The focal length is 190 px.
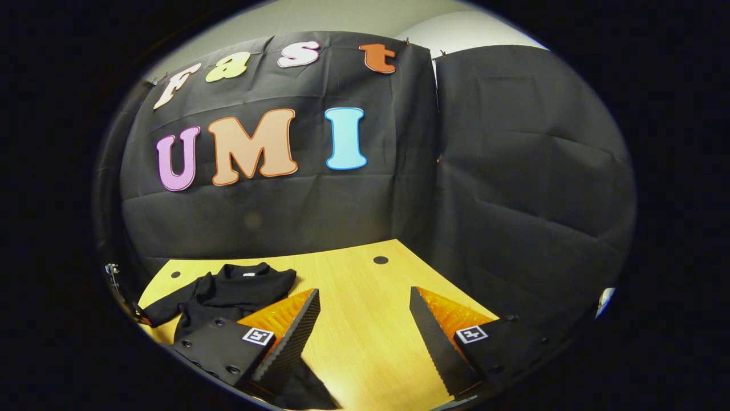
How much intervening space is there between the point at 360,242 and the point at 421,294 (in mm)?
684

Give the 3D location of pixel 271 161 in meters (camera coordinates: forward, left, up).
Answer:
(0.609, 0.330, 0.259)

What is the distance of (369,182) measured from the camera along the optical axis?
747mm

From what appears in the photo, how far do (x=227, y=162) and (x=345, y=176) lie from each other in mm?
481

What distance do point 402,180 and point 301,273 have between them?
606mm

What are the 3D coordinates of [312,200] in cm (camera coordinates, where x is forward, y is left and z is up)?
(70.2, 18.2, 10.2)

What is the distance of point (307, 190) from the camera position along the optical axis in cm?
68.7

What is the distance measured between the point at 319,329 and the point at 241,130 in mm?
774

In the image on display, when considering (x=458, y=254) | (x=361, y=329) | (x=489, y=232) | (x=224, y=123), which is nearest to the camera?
(x=361, y=329)

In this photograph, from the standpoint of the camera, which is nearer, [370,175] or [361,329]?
[361,329]

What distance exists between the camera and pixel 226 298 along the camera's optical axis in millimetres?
358

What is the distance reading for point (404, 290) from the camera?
45.7 cm

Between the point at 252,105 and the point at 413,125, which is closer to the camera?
the point at 252,105

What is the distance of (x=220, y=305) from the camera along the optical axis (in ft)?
1.074

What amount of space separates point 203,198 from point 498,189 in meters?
1.220

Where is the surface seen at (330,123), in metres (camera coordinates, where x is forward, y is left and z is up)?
(0.637, 0.116, 0.443)

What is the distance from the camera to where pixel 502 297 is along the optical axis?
2.006 feet

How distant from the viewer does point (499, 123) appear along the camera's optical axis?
529 mm

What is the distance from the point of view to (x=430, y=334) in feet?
0.301

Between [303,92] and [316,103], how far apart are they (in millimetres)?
81

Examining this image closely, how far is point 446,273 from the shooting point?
37.24 inches

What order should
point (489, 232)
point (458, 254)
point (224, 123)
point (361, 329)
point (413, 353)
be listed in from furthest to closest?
point (458, 254)
point (489, 232)
point (224, 123)
point (361, 329)
point (413, 353)

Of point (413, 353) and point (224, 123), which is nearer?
point (413, 353)
